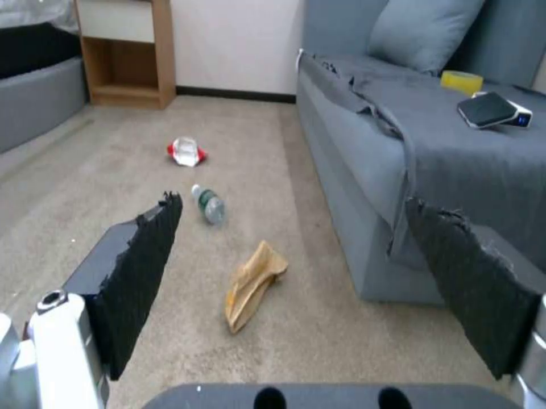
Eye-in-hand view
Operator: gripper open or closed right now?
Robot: The gripper is open, with its two fingers wide apart.
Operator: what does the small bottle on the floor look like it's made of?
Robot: It looks like clear plastic.
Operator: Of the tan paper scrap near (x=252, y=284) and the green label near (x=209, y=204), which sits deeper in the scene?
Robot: green label
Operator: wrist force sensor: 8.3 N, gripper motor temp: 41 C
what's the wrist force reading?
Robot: The wrist force sensor reads 8.3 N.
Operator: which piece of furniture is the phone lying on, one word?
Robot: Sofa
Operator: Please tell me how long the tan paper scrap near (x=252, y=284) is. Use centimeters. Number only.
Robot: 18
